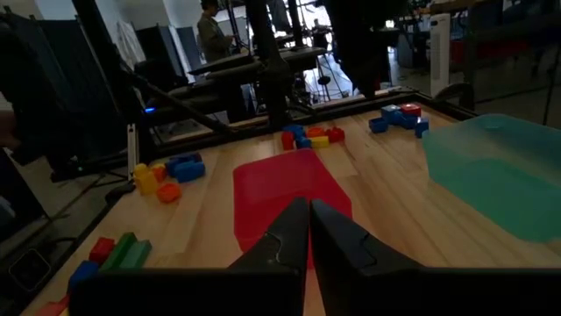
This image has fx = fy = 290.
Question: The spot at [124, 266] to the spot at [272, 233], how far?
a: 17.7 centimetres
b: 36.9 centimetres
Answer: b

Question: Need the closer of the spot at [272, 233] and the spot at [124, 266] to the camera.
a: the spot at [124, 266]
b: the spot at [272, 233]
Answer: b

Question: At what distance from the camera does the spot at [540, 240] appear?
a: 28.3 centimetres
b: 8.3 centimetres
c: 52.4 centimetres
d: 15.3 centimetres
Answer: a

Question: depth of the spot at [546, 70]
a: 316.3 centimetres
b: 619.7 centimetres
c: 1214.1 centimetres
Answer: a

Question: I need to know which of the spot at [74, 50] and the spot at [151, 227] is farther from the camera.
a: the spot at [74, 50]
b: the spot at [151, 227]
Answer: a

